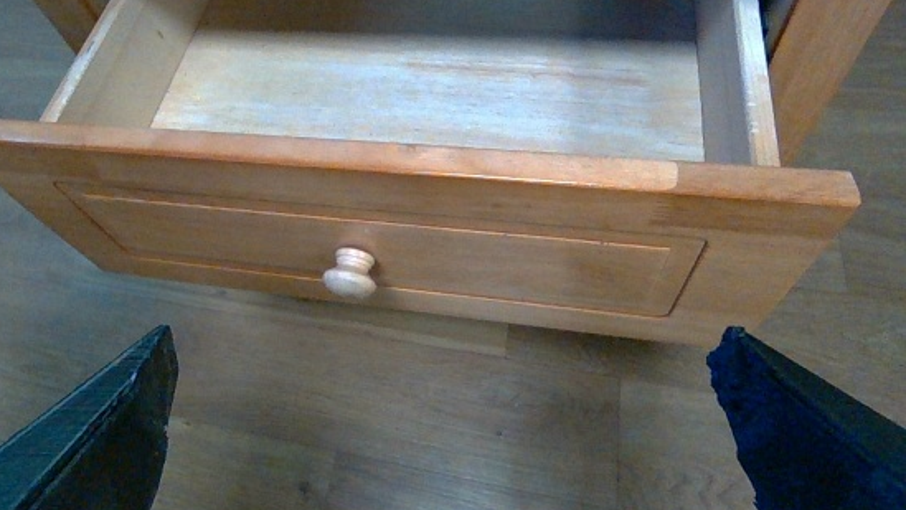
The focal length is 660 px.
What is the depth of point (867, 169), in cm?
63.5
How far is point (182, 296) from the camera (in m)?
0.70
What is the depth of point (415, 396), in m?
0.61
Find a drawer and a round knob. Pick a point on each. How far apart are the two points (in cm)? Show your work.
Drawer: at (395, 164), depth: about 24.5 cm
Round knob: at (349, 271), depth: about 29.8 cm
Gap in the image plane: about 5.0 cm
Depth gap = 29.8 - 24.5 = 5.3 cm
Straight-line distance = sqrt(gap in the image plane^2 + depth gap^2) = sqrt(5.0^2 + 5.3^2) = 7.3 cm
